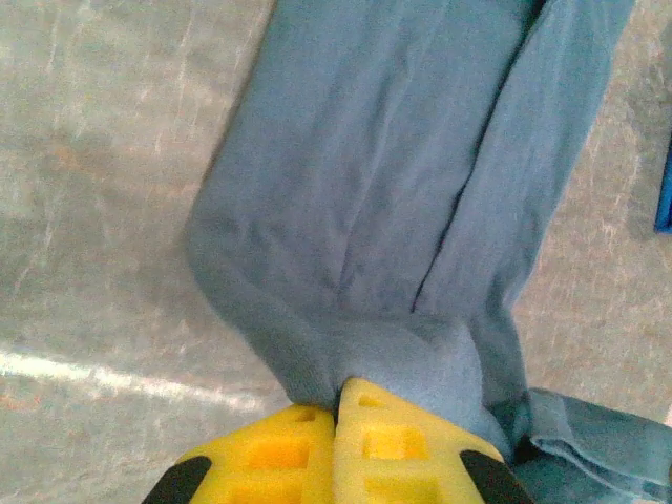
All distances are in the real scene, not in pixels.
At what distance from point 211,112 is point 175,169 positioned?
0.030m

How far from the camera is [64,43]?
153mm

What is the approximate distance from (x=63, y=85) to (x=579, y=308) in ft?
1.402

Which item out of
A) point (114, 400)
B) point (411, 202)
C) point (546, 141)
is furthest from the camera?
point (546, 141)

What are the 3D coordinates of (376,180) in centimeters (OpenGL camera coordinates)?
(2.6, 4.2, -23.6)

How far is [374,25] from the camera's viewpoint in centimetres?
21.6

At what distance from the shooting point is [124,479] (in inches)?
7.76

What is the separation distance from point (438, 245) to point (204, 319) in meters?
0.156

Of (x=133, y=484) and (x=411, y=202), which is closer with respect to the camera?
(x=133, y=484)

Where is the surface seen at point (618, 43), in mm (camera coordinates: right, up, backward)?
(238, 173, -339)

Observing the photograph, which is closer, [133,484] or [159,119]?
[159,119]

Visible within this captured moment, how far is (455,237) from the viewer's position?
277 mm

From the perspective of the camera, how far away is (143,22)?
164 millimetres

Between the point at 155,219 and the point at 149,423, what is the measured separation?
0.099 metres

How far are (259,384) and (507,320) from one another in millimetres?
196

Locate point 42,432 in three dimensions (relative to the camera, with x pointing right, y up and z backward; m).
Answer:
(-0.123, -0.076, -0.175)

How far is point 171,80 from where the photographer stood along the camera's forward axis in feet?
0.570

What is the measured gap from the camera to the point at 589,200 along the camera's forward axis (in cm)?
36.3

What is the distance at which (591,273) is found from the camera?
0.390 m

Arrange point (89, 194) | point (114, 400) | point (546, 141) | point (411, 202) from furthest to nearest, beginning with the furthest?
point (546, 141) > point (411, 202) > point (114, 400) > point (89, 194)

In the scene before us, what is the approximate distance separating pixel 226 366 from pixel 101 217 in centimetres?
9.4

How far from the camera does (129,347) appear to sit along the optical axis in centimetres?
18.6

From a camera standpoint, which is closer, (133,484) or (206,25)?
(206,25)
